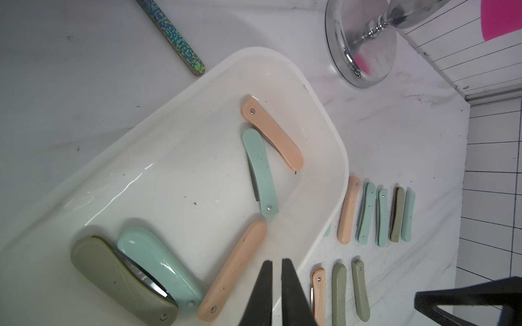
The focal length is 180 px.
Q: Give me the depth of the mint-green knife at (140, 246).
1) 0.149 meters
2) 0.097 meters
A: 1
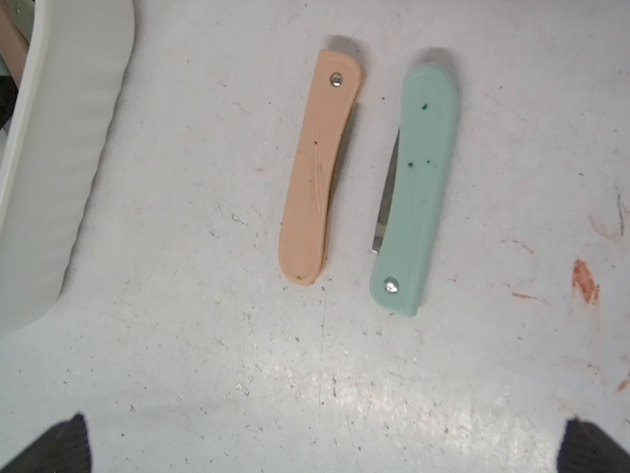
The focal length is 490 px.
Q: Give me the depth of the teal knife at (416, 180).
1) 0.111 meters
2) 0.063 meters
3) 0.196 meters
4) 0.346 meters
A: 3
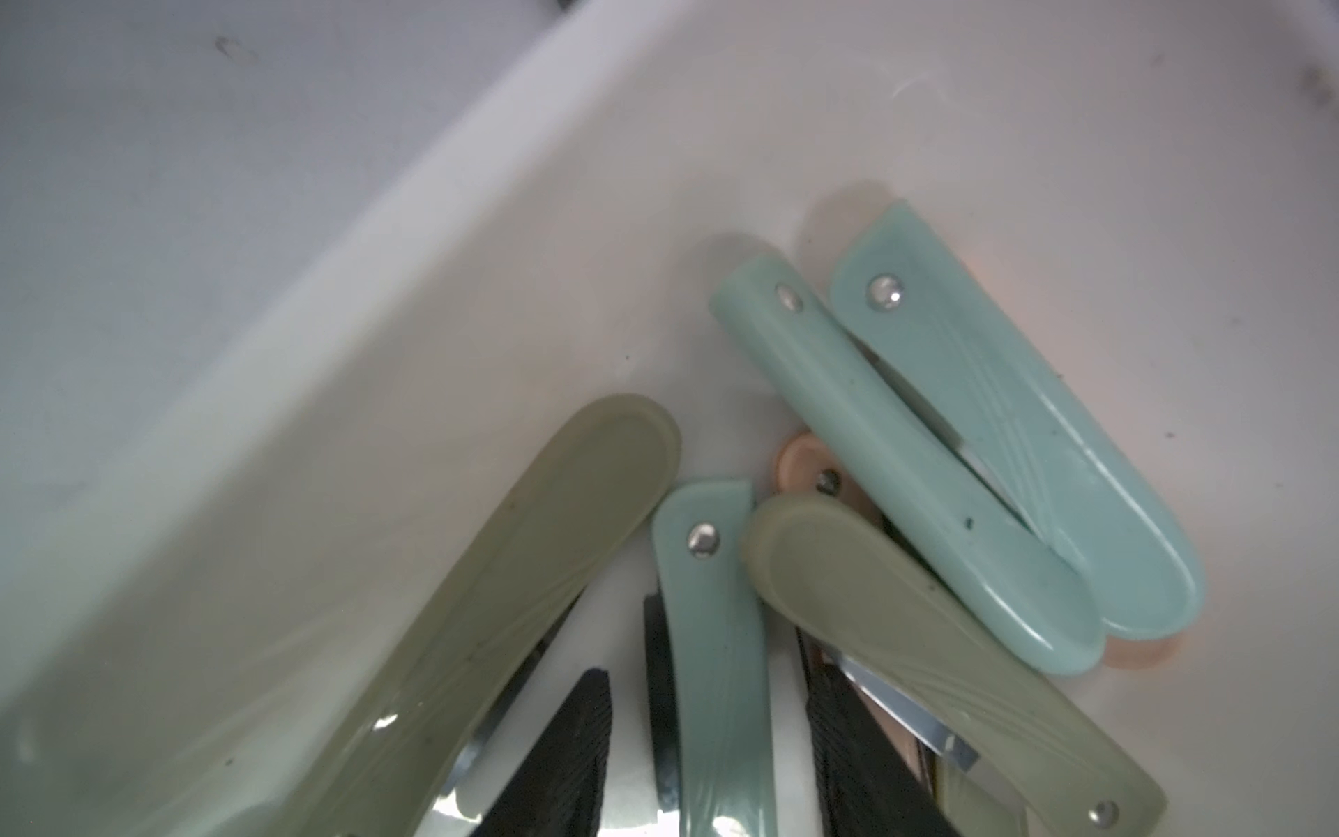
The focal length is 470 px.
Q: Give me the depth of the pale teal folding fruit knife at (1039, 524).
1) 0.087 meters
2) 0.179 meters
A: 1
